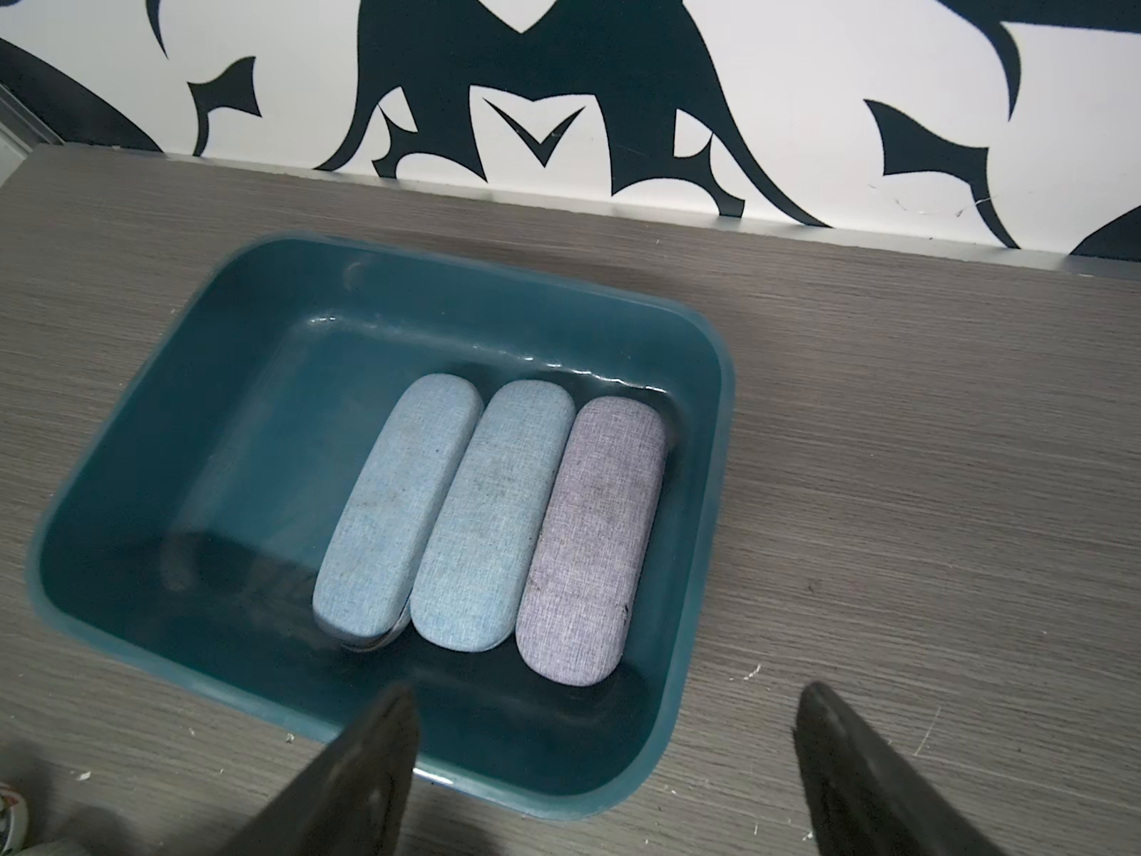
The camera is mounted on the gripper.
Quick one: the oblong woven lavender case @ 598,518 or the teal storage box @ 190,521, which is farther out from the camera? the teal storage box
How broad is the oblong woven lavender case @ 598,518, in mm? about 58 millimeters
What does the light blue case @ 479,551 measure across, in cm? about 5.8 centimeters
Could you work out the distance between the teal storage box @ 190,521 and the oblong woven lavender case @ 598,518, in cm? about 27.1 centimeters
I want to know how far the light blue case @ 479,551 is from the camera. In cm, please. about 26.1 centimeters
